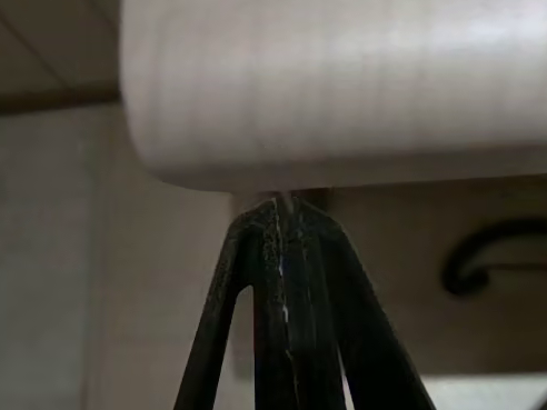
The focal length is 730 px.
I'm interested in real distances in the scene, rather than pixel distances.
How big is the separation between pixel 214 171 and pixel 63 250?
929 millimetres

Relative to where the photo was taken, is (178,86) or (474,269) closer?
(178,86)

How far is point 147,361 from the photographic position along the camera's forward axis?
3.575ft

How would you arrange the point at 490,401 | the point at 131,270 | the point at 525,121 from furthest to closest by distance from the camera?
the point at 131,270 > the point at 490,401 > the point at 525,121

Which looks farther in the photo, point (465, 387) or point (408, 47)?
point (465, 387)

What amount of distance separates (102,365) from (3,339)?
0.593 ft

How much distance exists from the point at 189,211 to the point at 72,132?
26.5cm

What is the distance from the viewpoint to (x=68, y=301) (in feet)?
3.749

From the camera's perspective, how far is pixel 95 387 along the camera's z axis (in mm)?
1093

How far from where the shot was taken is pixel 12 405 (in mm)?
1107

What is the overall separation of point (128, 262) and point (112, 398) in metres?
0.213

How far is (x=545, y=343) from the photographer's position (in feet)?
3.138

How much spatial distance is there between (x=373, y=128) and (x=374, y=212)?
0.775 m

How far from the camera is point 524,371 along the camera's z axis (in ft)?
3.113

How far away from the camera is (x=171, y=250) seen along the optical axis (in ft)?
3.723

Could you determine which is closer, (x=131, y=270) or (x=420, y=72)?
(x=420, y=72)

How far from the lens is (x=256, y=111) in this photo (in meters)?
0.290

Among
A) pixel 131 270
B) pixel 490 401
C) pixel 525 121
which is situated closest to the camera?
pixel 525 121

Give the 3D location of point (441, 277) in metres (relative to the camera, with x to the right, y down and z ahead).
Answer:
(0.227, 0.100, 1.004)

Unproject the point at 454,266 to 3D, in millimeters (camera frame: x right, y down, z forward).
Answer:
(243, 85, 1004)

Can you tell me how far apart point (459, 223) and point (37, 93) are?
69.4 cm

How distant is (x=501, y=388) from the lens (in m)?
0.946

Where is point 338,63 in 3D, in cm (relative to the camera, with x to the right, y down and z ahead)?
(2.4, -5.3, 28.1)
